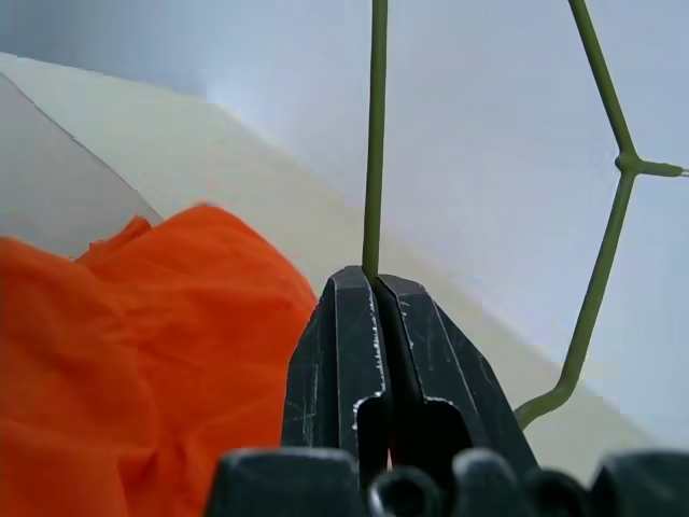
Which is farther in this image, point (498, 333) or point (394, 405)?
point (498, 333)

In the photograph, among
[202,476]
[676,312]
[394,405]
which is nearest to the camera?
[394,405]

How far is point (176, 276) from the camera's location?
0.293m

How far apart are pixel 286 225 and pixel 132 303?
285mm

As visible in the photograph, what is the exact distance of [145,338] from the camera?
0.244 meters

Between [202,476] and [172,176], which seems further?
[172,176]

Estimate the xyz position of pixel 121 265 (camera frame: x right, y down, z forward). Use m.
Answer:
(-0.146, 0.005, 0.284)

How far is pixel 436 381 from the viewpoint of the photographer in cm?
6.1

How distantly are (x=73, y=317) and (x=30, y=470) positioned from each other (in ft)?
0.275

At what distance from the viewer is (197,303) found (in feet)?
0.904

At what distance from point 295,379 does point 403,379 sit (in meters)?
0.016

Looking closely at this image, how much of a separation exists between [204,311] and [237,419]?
0.254 feet

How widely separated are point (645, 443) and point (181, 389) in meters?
0.536

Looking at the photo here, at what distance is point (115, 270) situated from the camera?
280 mm

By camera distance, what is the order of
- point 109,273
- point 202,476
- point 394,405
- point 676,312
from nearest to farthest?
point 394,405 < point 202,476 < point 109,273 < point 676,312

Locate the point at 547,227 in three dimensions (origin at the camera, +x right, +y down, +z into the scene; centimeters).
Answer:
(27.0, -3.9, 54.6)

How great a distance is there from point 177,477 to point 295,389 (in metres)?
0.169

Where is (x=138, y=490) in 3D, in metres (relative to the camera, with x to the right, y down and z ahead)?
(-0.089, 0.104, 0.187)

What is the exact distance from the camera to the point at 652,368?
50.0cm

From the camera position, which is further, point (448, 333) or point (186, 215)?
point (186, 215)

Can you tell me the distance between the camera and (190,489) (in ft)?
0.624

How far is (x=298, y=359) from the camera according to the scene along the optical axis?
6.8 cm

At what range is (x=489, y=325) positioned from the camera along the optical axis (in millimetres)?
564
